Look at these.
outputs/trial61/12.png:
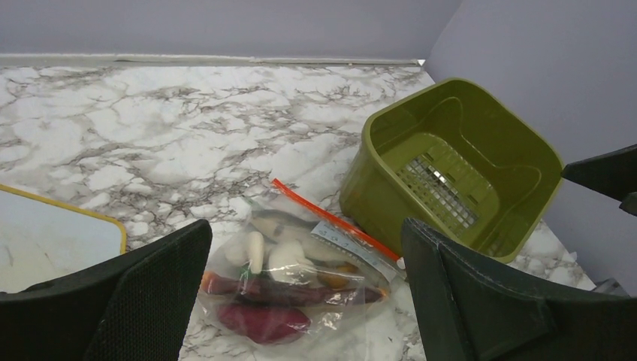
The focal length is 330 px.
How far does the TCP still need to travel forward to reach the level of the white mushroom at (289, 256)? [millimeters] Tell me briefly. 120 millimeters along the approach axis.
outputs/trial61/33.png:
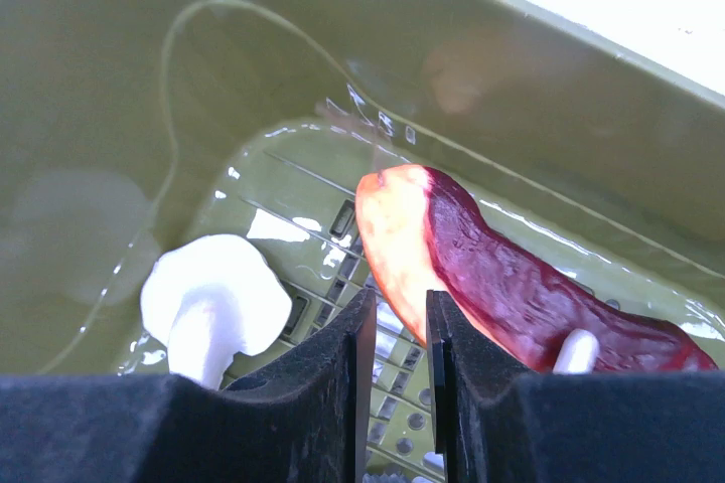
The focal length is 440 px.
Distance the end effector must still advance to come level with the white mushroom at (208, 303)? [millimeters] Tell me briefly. Around 39 millimeters forward.
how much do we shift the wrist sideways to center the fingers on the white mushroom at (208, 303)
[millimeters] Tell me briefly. 102 millimeters left, roughly.
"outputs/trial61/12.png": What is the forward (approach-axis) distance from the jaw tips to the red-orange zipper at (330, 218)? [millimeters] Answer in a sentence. I'd say 219 millimeters.
